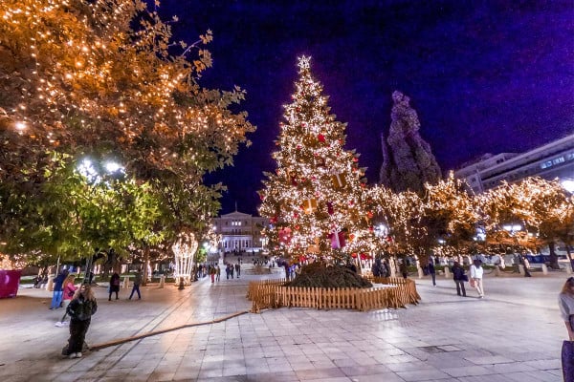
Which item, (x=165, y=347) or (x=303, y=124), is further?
(x=303, y=124)

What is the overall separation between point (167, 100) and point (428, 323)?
32.0ft

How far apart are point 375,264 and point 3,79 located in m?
23.4

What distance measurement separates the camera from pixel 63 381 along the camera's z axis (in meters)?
5.51

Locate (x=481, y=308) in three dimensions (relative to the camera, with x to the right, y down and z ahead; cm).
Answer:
(742, 450, 1189)

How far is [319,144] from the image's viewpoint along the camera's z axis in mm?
18953

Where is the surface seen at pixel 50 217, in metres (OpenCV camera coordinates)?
(-4.58, 0.51, 6.03)

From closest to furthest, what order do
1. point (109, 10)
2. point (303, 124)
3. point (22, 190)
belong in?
1. point (22, 190)
2. point (109, 10)
3. point (303, 124)

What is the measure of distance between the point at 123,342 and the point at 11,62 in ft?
22.4

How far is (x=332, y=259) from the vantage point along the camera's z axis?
18828 millimetres

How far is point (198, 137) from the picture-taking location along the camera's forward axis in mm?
6273

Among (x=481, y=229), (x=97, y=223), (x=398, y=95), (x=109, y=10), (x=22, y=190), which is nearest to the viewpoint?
(x=22, y=190)

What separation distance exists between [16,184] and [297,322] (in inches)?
329

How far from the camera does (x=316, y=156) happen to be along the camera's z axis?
735 inches

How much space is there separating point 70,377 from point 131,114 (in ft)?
16.8

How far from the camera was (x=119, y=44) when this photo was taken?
7.84 m

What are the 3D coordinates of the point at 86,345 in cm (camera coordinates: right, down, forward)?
(-479, 369, 745)

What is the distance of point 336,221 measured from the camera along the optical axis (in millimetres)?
17688

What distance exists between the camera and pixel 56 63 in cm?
569

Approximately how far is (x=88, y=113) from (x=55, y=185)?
1367mm

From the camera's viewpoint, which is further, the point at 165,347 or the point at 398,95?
the point at 398,95

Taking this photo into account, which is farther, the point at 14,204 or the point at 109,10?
the point at 109,10

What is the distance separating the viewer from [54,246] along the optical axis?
31.0ft
